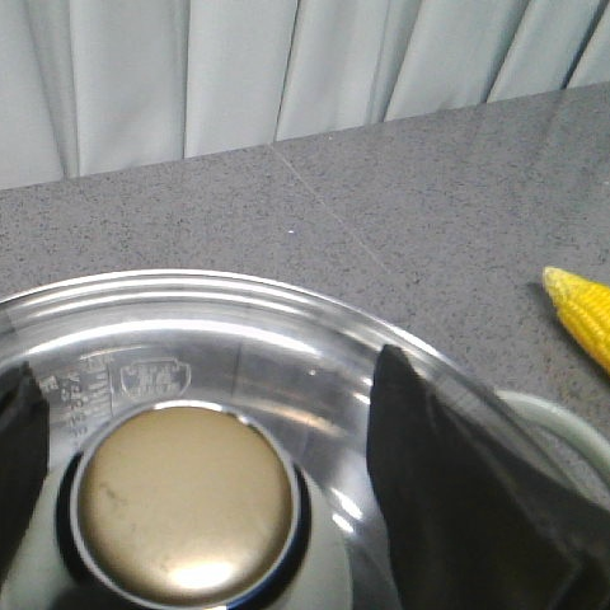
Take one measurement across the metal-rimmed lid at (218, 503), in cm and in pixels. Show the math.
Physical size: about 3.9 cm
Opposite edges: (71, 503), (298, 503)
Size in pixels = 298 - 71 = 227 px
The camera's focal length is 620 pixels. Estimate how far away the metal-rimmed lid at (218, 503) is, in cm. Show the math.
Distance from the camera = focal length * physical size / size in pixels = 620 * 3.9 / 227 = 10.7 cm
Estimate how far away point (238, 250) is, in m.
0.463
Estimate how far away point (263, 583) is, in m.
0.101
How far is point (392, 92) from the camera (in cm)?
61.7
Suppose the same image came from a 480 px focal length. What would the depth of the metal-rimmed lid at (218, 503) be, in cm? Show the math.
Distance from the camera = focal length * physical size / size in pixels = 480 * 3.9 / 227 = 8.2 cm
